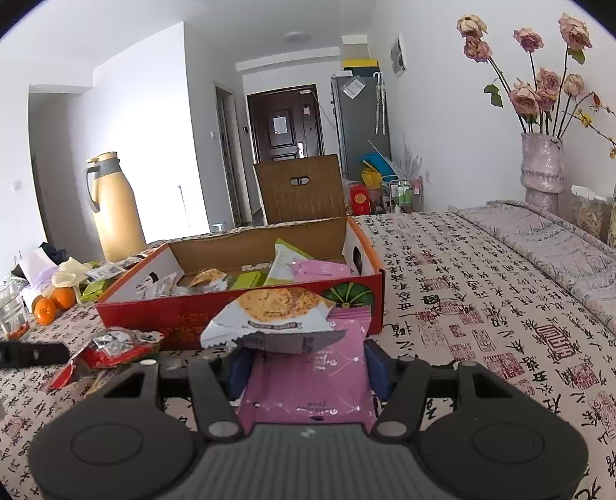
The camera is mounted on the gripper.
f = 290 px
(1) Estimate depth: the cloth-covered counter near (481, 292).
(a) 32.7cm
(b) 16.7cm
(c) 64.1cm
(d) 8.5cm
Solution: a
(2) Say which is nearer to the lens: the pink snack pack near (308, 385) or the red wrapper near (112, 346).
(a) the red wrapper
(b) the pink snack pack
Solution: b
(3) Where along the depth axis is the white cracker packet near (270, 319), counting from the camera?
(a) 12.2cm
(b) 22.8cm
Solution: a
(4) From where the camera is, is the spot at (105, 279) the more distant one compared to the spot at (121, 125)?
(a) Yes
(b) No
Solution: b
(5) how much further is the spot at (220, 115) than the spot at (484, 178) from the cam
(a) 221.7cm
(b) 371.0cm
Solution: a
